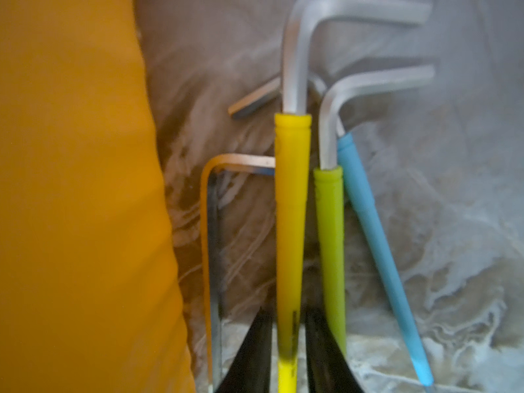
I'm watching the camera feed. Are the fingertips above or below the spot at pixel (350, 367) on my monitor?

above

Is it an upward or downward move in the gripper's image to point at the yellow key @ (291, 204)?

up

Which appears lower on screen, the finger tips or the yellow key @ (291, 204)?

the finger tips

